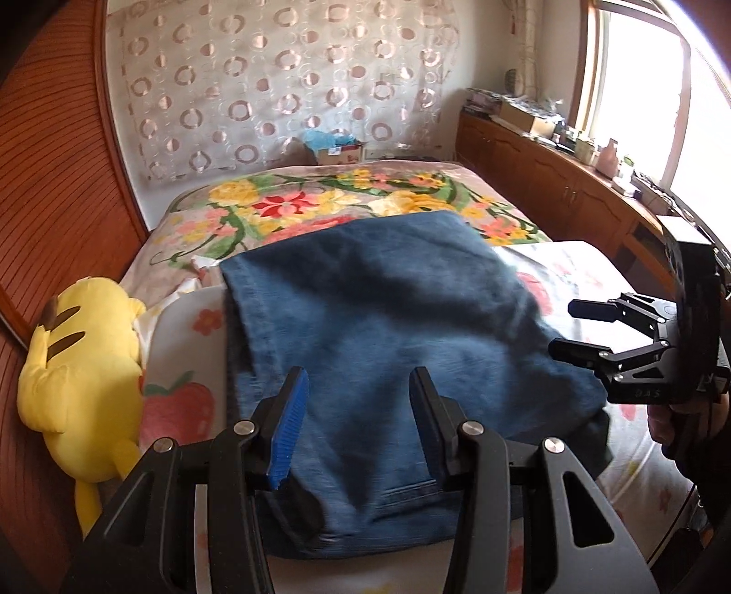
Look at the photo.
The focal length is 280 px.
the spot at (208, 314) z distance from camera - 25.5 centimetres.
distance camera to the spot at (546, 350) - 19.2 centimetres.
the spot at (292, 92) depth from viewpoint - 137.4 centimetres.
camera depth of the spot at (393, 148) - 178.9 centimetres.
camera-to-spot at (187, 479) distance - 6.0 centimetres.
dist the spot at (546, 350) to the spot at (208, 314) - 31.0 centimetres.
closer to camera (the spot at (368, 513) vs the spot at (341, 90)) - The spot at (368, 513).
